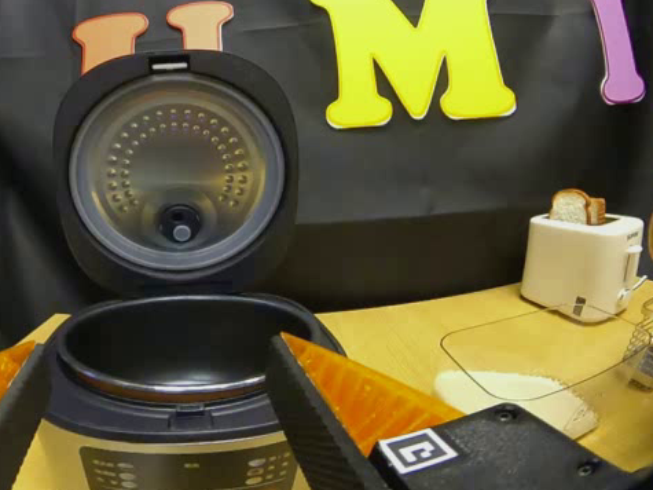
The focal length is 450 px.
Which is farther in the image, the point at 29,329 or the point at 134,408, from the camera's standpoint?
the point at 29,329

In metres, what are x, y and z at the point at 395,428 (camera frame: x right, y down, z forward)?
(0.021, 0.052, 0.102)

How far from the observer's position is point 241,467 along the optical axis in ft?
0.677

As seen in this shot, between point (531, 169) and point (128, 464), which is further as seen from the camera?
point (531, 169)

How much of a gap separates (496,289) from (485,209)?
0.187 meters

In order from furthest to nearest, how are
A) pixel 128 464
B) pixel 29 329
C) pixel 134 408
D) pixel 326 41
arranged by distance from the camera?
pixel 29 329
pixel 326 41
pixel 134 408
pixel 128 464

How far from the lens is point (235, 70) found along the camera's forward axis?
30.9 cm

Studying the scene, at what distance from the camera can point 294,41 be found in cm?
63.9

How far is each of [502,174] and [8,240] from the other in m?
0.906

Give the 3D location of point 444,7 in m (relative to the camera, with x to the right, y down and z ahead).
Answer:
(0.232, -0.411, 0.611)

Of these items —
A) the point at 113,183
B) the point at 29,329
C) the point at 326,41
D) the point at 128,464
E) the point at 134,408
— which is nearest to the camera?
the point at 128,464

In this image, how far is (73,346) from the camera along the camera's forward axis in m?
0.268

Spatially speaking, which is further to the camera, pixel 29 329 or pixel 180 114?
pixel 29 329

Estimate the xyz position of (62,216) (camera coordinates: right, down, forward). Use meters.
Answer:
(-0.227, -0.022, 0.329)

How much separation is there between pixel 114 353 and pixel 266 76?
0.289 metres

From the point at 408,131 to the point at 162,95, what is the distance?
0.453 meters

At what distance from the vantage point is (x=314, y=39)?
0.635 m

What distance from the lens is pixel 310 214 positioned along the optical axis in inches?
27.01

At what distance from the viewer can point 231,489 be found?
20.8cm

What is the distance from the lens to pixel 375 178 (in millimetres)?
685

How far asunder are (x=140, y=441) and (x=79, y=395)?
0.057m

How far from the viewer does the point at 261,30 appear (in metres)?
0.634

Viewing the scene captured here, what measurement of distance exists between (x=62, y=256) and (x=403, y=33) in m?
0.744
